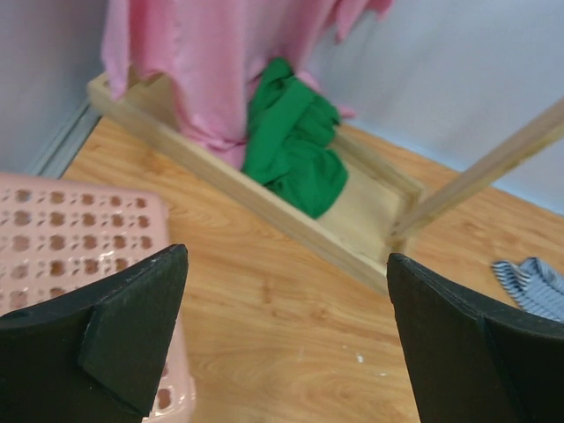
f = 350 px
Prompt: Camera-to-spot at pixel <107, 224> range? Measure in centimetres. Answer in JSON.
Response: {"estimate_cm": 30.3}

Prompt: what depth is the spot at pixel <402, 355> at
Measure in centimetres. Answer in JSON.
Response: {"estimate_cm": 53.4}

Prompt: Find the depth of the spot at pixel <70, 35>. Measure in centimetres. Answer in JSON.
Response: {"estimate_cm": 46.4}

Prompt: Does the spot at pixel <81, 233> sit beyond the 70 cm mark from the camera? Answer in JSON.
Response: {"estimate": false}

